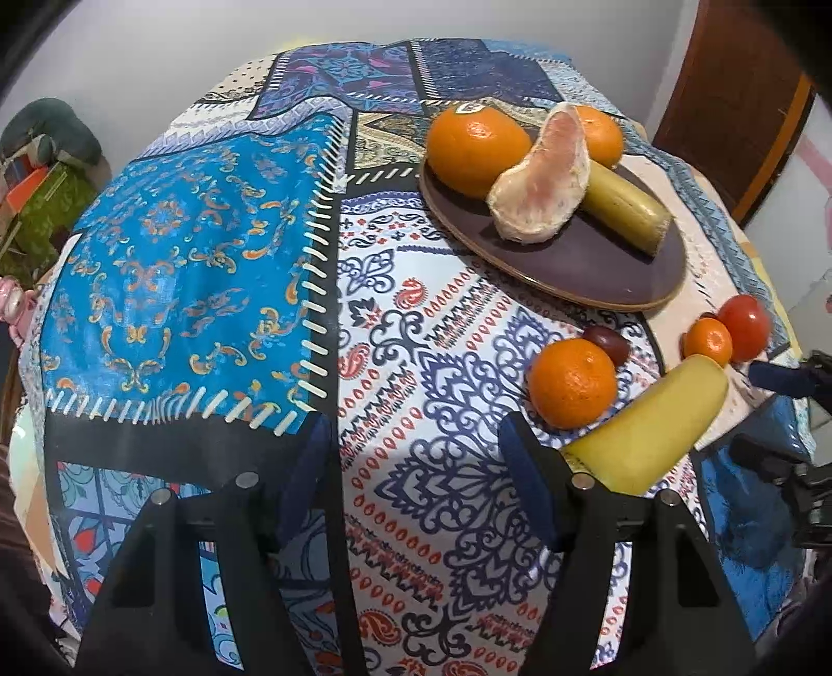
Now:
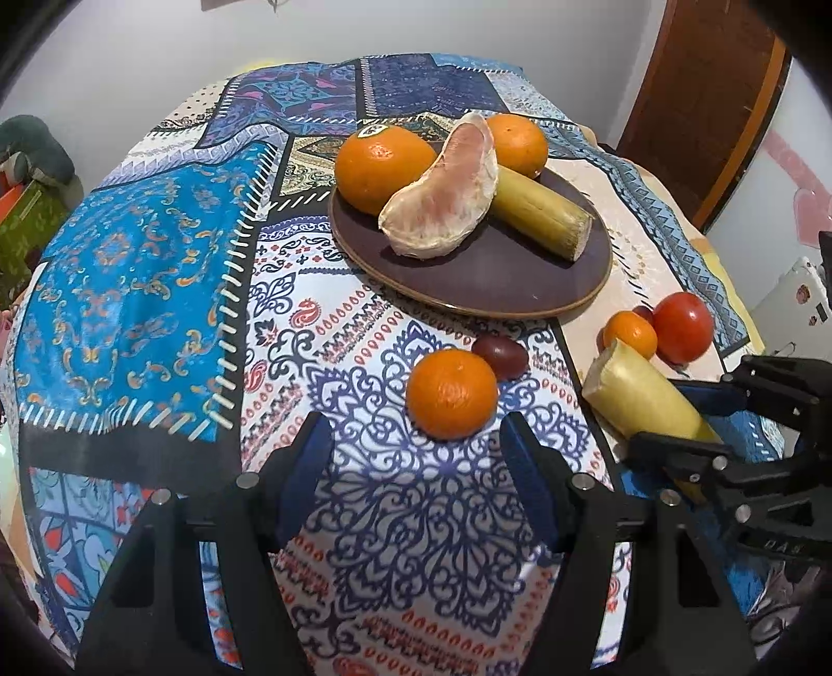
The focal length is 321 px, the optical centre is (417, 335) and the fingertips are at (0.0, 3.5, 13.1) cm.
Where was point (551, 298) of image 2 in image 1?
[642, 293]
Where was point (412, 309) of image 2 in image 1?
[518, 295]
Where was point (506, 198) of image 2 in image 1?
[595, 190]
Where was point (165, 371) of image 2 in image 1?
[239, 354]
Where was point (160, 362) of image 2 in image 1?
[232, 344]
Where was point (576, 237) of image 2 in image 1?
[661, 235]
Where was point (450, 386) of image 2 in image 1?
[581, 375]
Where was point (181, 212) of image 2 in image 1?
[243, 181]
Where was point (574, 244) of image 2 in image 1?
[658, 241]
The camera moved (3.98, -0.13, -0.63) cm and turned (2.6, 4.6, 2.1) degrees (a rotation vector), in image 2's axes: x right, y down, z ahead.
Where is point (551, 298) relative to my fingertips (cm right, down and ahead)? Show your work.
Same point in image 1: (642, 293)
Lens distortion: too large to triangulate
Depth ≈ 16.3 cm
Right of the camera ≈ 7.3 cm
Down from the camera ≈ -2.0 cm
Offset = (right, down, depth) - fingertips = (7.3, -2.0, 16.3) - (0.0, 3.5, 13.1) = (7.3, -5.5, 3.2) cm
Between the fingers? no
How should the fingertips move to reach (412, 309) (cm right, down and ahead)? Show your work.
Same point in image 1: (518, 295)
Lens distortion: small
Without the rotation = (518, 295) rotated by (-2.6, -4.6, -2.1) degrees = (489, 307)
Disparity in x = 489 - 412 = 77 px
Pixels from centre = 489 - 417 = 72 px
Depth = (focal length · move right - pixels from centre · move ahead) / disparity = (321 · 3.98 - 72 · (-0.63)) / 77 = (1277.58 - (-45.36)) / 77 = 1322.94 / 77 = 17.2 cm
Right of the camera = (x - centre x) · depth / focal length = (412 - 417) · 17.2 / 321 = -0.3 cm
Down from the camera = (y - centre y) · depth / focal length = (309 - 335) · 17.2 / 321 = -1.4 cm
Offset = (right, down, depth) - fingertips = (-0.3, -1.4, 17.2) - (0.0, 3.5, 13.1) = (-0.3, -4.9, 4.1) cm
Between the fingers? no
